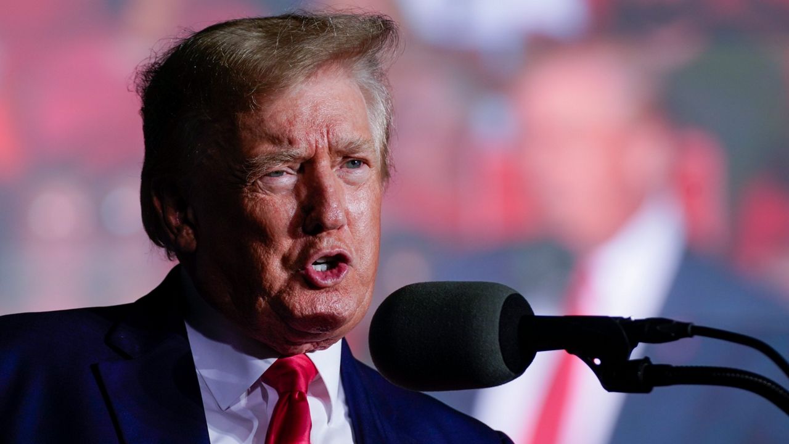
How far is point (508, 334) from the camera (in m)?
4.562
